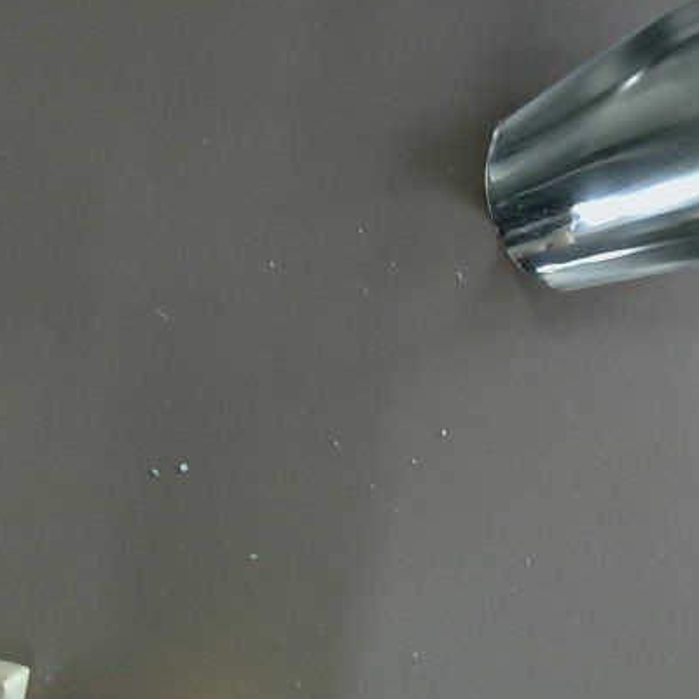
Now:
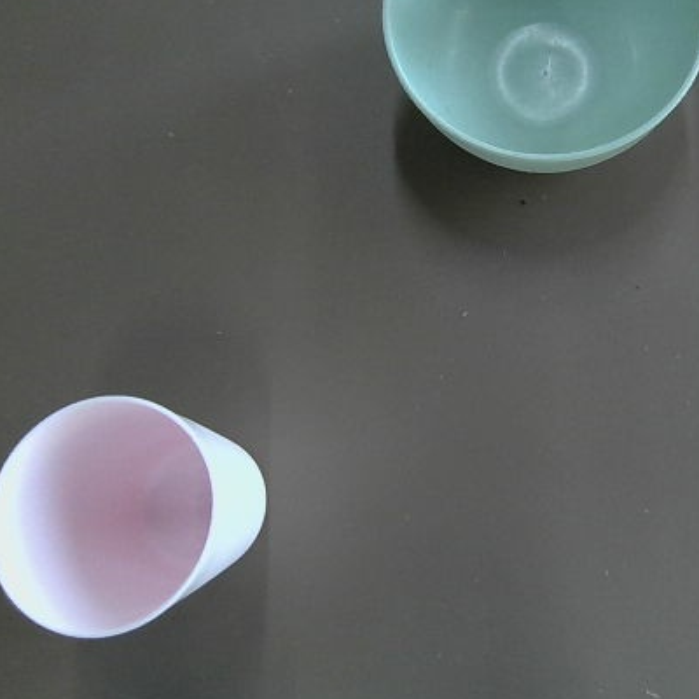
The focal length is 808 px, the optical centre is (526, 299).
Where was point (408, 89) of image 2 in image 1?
out of view
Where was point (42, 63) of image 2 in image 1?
out of view
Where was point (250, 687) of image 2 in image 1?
out of view
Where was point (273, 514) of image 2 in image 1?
out of view
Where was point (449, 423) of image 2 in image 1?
[17, 4]
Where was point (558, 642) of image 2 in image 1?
[77, 244]
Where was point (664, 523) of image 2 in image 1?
[219, 155]
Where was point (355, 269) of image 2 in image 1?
out of view
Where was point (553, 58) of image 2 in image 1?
out of view
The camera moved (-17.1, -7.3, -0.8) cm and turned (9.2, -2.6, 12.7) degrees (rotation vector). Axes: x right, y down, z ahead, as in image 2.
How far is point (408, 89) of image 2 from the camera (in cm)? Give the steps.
Same point in image 1: out of view, so can't triangulate
Estimated depth ≈ 32.4 cm
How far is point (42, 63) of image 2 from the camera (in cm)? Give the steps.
Same point in image 1: out of view, so can't triangulate
Estimated depth ≈ 39.2 cm
